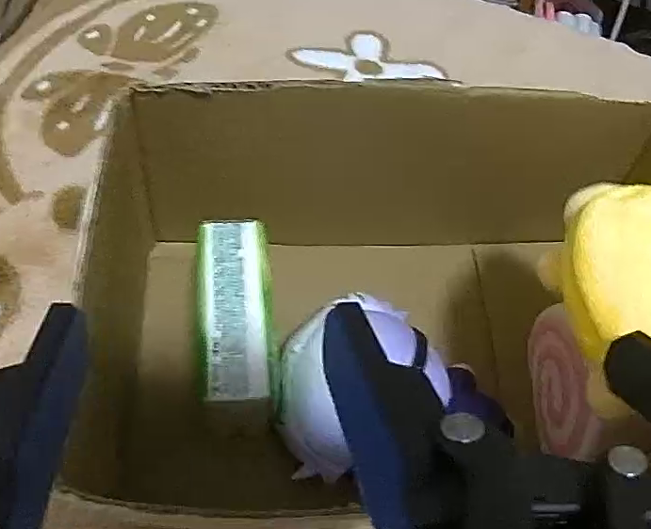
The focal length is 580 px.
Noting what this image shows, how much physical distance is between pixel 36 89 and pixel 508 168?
328 millimetres

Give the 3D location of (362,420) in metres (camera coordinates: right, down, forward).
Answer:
(0.007, 0.026, 0.096)

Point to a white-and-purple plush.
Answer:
[313,389]

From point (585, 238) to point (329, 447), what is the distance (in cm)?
11.8

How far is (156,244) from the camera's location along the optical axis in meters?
0.280

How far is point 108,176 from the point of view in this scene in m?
0.177

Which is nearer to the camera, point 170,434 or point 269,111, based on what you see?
point 269,111

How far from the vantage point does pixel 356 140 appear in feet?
0.745

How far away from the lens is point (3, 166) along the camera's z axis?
32.5cm

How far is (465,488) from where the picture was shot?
0.242ft

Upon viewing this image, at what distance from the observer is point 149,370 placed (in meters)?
0.251

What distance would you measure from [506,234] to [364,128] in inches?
4.72

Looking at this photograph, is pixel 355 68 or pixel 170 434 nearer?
pixel 170 434

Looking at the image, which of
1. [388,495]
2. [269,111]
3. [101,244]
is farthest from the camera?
[269,111]

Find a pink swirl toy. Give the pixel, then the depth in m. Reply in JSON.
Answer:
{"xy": [563, 383], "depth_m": 0.237}

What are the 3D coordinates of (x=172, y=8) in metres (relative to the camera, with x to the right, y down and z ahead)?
(-0.126, -0.218, 0.448)

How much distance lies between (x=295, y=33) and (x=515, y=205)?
0.233 meters

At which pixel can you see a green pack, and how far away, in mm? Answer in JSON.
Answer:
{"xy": [235, 317], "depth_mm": 211}

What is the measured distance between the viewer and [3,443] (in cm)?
7.1

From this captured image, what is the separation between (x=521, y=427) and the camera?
0.259 metres
